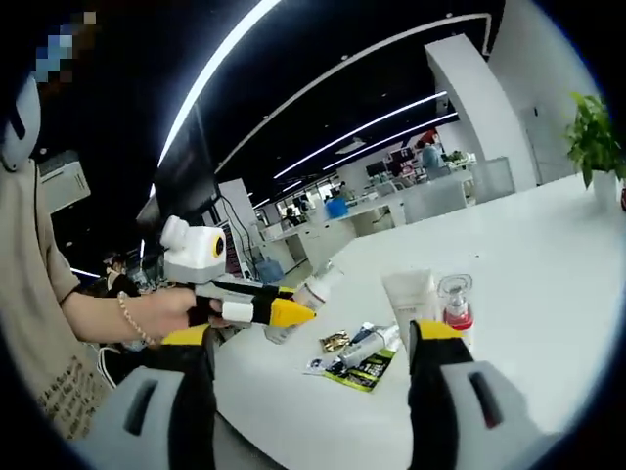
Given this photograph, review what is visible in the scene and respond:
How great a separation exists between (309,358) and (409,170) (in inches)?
187.72

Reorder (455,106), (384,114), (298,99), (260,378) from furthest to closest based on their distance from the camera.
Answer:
(384,114), (298,99), (455,106), (260,378)

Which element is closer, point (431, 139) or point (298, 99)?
point (298, 99)

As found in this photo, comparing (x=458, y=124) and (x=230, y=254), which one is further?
(x=458, y=124)

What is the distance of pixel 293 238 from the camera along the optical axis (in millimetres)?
4111

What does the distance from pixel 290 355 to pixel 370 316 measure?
21.1 centimetres

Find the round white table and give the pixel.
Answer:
[548, 255]

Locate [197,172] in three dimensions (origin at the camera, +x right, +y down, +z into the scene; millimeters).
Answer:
(-369, -200, 573)

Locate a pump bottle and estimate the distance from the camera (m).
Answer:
(456,309), 0.160 m

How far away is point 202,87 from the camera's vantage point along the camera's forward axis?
1.370 m

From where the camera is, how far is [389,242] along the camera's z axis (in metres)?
0.926

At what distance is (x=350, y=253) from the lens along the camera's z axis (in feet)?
3.398

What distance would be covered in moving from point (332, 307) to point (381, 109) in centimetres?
449.0

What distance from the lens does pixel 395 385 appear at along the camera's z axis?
0.229 m

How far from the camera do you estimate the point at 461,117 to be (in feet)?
6.033

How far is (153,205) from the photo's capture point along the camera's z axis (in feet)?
3.835

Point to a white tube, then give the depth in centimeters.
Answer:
(411, 297), 19.6 centimeters

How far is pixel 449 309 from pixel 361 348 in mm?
196

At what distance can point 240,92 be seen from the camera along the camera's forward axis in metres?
2.034

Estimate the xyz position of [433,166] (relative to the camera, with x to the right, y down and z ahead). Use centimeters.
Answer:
(231.5, -127.6, 322.7)
